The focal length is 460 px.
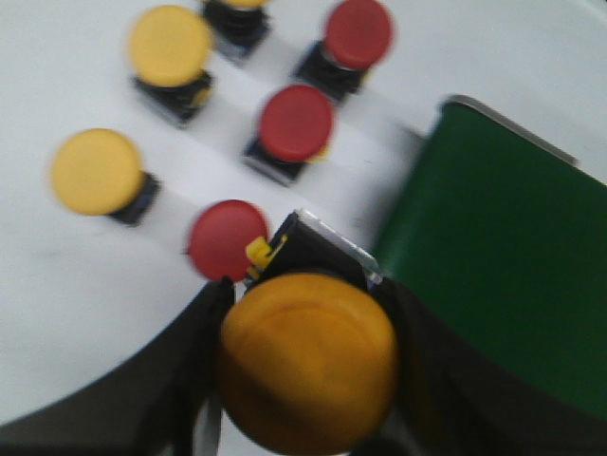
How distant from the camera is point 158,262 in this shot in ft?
0.897

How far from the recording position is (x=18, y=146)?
10.41 inches

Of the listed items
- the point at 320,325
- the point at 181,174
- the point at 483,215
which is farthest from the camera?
the point at 181,174

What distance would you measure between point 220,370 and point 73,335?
0.200m

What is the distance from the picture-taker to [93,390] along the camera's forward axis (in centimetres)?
7.0

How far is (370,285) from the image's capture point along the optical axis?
12.6 cm

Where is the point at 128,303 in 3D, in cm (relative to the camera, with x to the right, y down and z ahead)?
(-10.1, 5.5, 26.7)

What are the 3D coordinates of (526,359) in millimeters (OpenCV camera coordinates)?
(113, 78, 239)

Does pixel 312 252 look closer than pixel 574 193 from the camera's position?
Yes

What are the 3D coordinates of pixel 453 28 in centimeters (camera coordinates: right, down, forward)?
(10.6, -12.6, 33.2)

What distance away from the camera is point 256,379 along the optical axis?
92 mm

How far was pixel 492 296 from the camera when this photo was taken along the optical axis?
0.239m

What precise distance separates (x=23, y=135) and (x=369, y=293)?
0.770 ft

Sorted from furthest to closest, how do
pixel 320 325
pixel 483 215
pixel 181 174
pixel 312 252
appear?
pixel 181 174 > pixel 483 215 > pixel 312 252 > pixel 320 325

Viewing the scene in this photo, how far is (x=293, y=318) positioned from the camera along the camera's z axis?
93 millimetres

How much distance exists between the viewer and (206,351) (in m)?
0.094

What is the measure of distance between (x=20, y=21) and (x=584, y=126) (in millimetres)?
381

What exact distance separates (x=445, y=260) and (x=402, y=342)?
0.145m

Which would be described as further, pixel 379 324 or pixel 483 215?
pixel 483 215

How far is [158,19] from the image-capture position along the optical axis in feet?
0.707

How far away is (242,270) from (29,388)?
5.72 inches

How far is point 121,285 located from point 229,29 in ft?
0.514

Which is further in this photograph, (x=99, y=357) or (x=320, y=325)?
(x=99, y=357)
